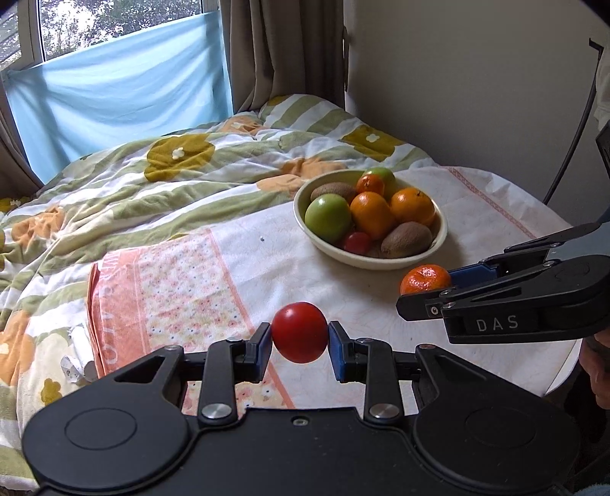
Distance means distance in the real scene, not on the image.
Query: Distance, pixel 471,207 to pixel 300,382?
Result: It's about 402 mm.
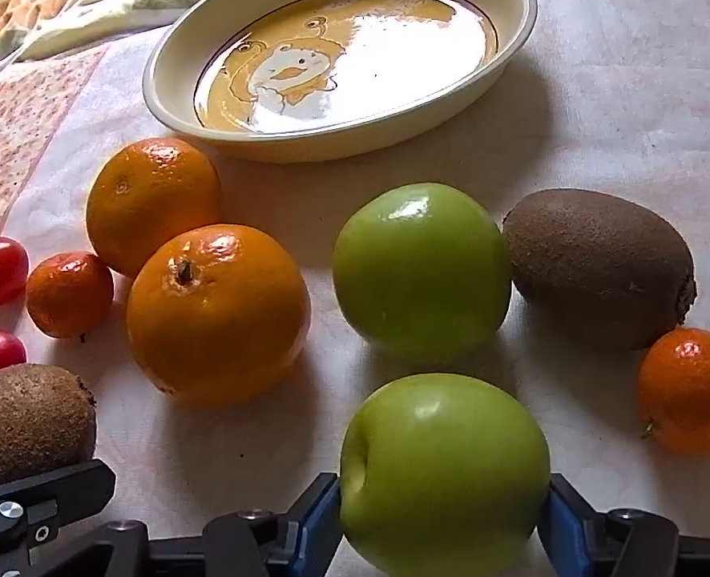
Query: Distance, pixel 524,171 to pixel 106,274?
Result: It's about 180 mm.
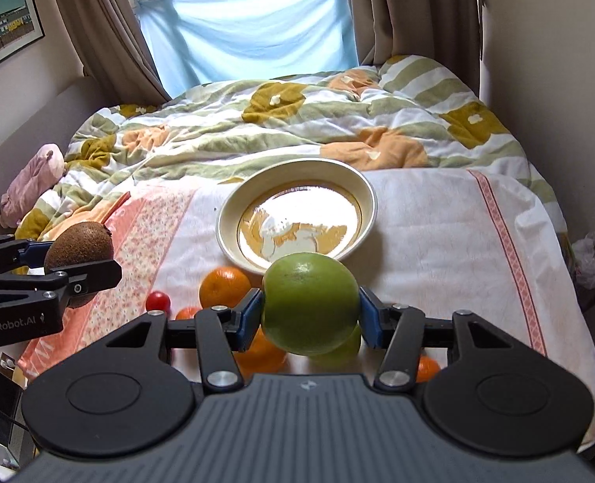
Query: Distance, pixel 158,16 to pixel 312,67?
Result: It's about 983 mm.
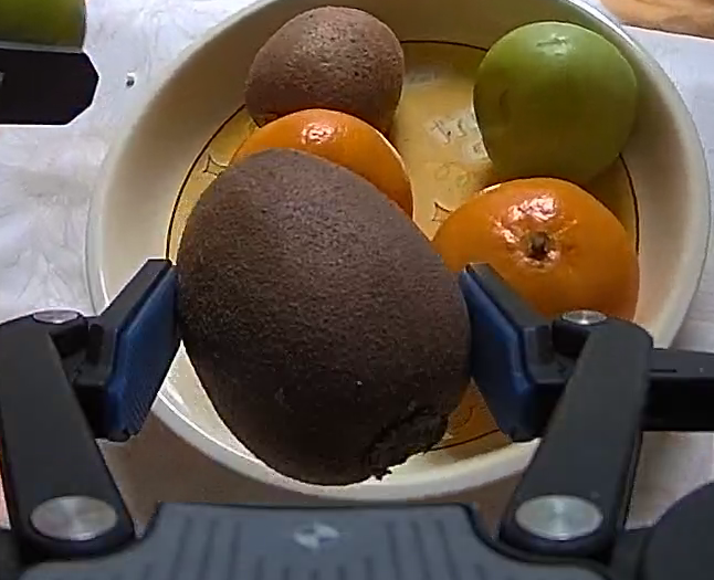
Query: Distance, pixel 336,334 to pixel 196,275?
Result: It's about 26 mm.
